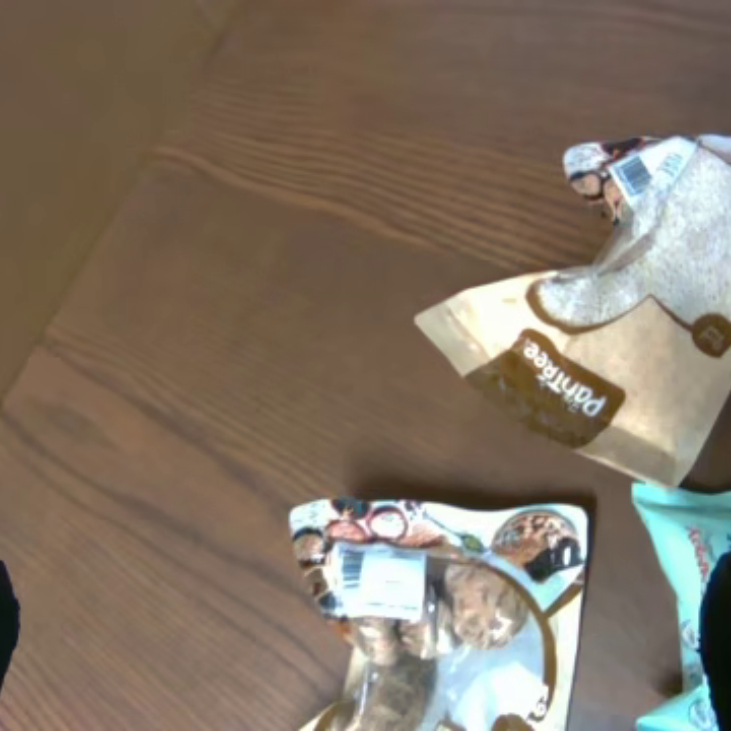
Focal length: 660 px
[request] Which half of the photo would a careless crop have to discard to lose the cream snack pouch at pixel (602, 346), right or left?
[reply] right
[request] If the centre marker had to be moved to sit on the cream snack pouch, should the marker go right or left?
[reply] right
